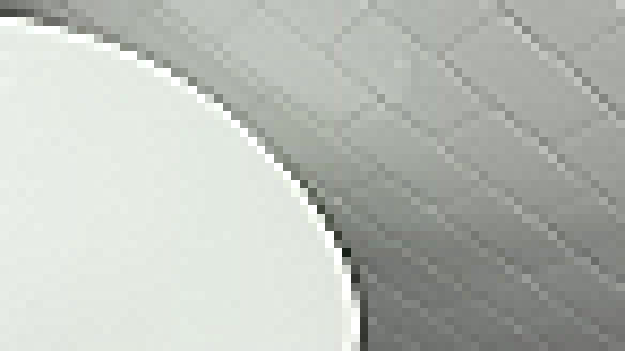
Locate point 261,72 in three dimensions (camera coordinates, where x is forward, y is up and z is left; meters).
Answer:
(0.766, 0.103, 0.052)

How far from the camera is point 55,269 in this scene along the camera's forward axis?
59.6 centimetres

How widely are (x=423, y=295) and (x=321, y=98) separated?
343 millimetres

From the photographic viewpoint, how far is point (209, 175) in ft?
2.404

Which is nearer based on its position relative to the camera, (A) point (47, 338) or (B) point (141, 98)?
(A) point (47, 338)

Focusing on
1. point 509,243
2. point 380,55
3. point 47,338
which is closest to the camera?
point 47,338

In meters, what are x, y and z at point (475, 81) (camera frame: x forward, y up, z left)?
(0.711, 0.087, -0.149)

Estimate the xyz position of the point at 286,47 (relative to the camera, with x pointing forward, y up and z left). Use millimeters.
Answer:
(733, 123, 25)

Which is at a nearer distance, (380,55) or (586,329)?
(380,55)

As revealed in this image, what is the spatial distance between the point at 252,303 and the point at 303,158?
8.08 inches

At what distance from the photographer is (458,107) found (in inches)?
29.13

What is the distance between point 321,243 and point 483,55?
249 millimetres

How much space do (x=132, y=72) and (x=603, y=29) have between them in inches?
16.58

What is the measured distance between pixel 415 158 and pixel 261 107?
0.557 ft

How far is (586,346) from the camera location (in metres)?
0.989

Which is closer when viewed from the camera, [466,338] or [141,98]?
[141,98]

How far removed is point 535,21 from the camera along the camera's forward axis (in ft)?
2.131

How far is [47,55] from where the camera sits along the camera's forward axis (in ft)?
2.216

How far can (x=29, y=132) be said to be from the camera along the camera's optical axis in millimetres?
632

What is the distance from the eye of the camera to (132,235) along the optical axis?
65.4cm

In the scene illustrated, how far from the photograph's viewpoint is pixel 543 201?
0.809 metres

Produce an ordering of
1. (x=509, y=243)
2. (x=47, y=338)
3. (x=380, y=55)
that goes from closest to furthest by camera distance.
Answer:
(x=47, y=338) → (x=380, y=55) → (x=509, y=243)

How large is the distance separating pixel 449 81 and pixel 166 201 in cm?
28.3
